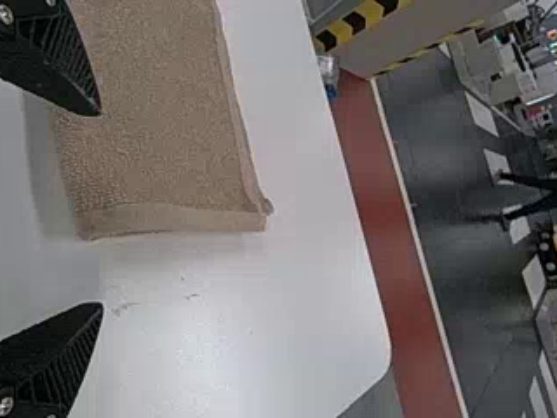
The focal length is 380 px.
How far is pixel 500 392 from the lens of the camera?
343.9 centimetres

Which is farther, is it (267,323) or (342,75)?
(342,75)

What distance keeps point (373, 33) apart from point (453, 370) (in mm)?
2323

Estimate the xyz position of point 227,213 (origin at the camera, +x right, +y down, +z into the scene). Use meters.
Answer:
(-0.041, 0.003, 0.293)

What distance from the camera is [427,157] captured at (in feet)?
11.851

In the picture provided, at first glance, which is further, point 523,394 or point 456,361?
point 523,394

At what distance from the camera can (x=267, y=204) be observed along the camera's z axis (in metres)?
0.338

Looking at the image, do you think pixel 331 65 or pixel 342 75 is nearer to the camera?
pixel 331 65

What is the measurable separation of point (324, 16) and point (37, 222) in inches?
91.69

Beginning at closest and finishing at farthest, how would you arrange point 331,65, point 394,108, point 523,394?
point 331,65 < point 394,108 < point 523,394

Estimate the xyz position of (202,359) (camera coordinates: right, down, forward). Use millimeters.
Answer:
(-52, 103, 256)

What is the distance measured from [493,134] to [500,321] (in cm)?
409.8

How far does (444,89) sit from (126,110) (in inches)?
215.92

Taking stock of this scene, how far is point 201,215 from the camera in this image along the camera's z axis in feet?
0.887

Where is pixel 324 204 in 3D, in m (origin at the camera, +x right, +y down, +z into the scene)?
(0.050, -0.005, 0.425)

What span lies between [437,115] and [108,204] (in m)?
4.641

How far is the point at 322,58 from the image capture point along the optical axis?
2113 millimetres

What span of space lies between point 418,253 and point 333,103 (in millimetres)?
1269

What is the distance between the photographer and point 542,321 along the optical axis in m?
5.359

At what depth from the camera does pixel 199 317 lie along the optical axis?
0.864 ft

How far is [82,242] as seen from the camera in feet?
0.712

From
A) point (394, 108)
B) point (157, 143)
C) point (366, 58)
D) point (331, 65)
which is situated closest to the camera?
point (157, 143)

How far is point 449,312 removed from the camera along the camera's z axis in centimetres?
300.0
